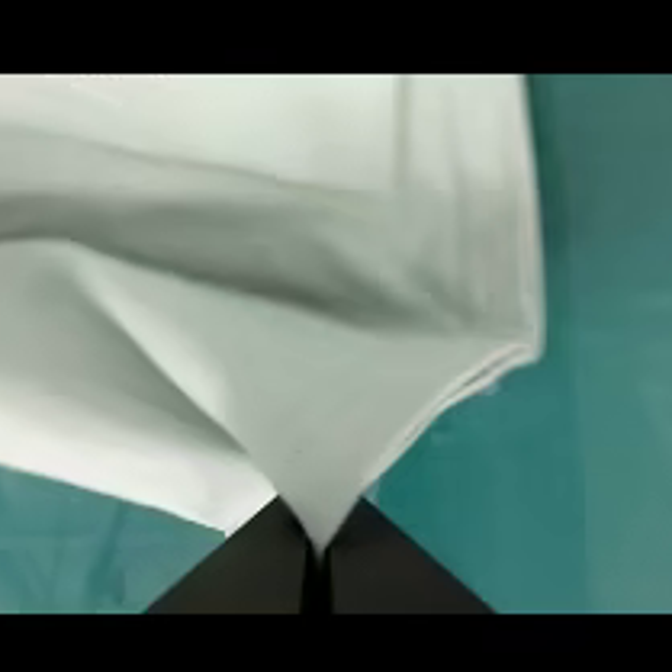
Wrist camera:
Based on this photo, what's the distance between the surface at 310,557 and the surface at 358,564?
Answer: About 0.8 cm.
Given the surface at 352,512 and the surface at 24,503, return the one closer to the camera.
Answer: That would be the surface at 352,512.
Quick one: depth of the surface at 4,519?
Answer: The surface at 4,519 sits about 33.8 cm away.
